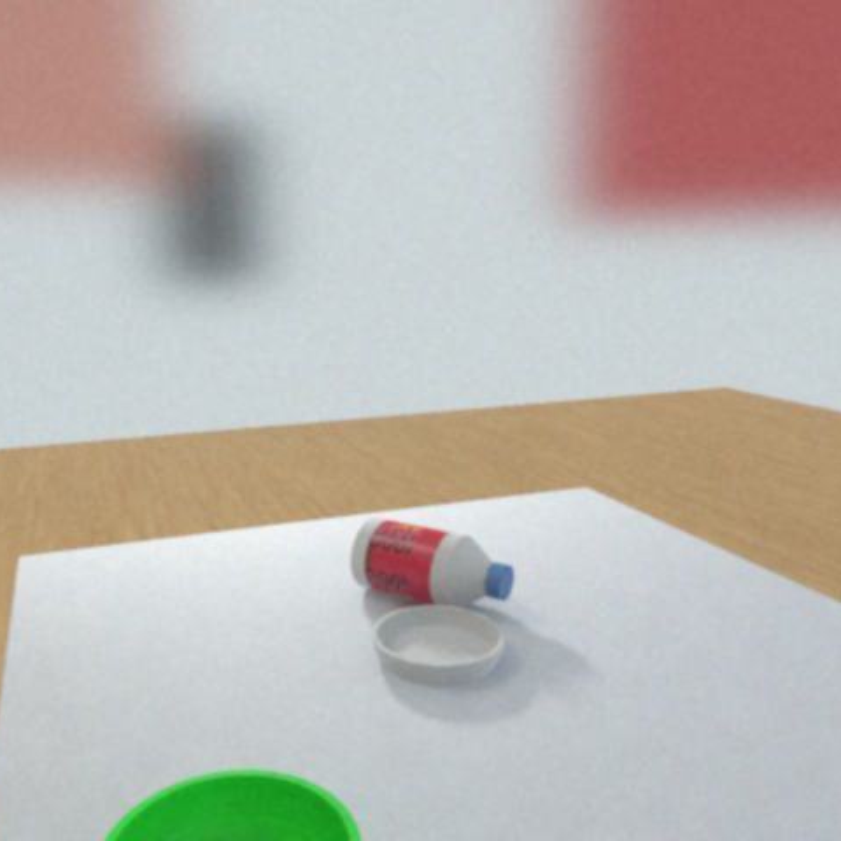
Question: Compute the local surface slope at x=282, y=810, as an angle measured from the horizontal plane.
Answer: 78 degrees

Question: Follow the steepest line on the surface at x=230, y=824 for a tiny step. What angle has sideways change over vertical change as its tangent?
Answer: 22 degrees

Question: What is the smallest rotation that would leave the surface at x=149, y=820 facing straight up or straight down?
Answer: 85 degrees

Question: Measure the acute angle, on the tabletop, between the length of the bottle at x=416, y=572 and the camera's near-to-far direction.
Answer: 60 degrees

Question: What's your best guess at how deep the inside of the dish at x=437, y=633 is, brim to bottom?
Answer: 14 mm

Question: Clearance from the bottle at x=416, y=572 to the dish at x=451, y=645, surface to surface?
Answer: 12 mm

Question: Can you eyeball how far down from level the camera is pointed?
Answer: 12 degrees

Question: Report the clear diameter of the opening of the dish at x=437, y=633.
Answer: 92 mm

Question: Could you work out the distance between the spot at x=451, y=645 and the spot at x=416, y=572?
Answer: 78 mm

